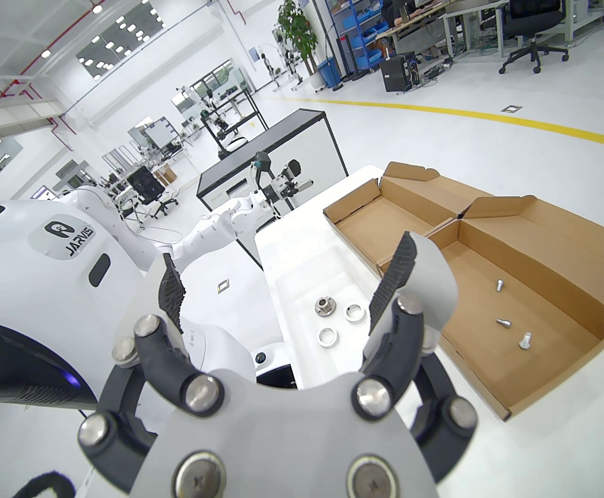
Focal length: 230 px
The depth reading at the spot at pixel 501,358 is 34.8 cm.
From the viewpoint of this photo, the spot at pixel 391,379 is 6.2 cm away.
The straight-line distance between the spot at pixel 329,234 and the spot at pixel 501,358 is 53.4 cm.
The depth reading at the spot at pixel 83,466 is 139.7 cm.
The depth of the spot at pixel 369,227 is 71.0 cm.
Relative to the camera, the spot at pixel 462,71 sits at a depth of 281.5 cm.
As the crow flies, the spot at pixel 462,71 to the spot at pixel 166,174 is 509.1 cm.
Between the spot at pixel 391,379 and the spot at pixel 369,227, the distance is 68.8 cm.
